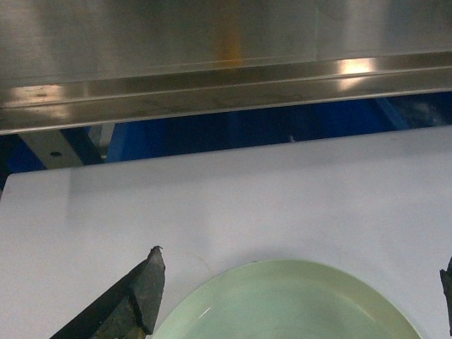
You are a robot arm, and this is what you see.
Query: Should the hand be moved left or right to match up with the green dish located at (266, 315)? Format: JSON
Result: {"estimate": "left"}
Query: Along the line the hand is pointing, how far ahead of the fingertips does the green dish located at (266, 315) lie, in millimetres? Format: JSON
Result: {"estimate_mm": 76}
